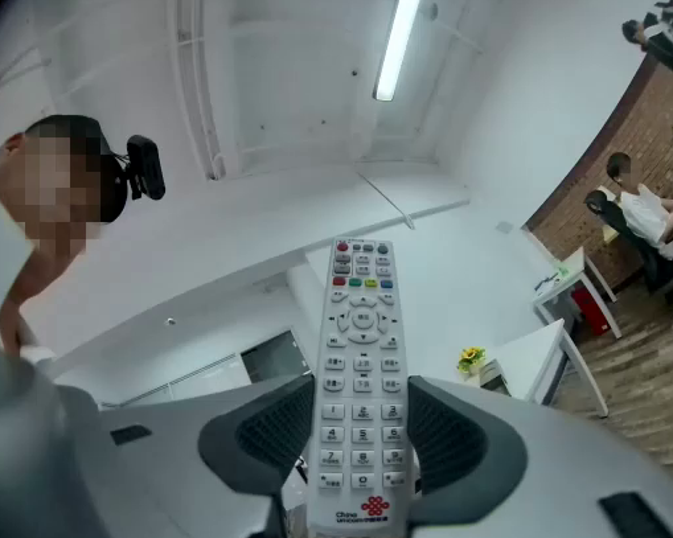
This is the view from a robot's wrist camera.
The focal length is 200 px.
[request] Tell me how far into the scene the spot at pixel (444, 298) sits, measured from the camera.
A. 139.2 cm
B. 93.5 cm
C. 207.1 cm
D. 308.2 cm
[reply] A
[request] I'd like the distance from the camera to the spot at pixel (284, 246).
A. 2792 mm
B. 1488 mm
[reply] B
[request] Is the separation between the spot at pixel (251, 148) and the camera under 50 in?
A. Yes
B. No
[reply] B
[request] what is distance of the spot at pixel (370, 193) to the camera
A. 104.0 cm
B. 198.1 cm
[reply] B
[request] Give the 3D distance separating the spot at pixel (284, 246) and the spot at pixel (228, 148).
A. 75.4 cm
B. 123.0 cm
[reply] B
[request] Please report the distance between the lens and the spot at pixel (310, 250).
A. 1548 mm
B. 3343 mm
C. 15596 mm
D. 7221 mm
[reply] A
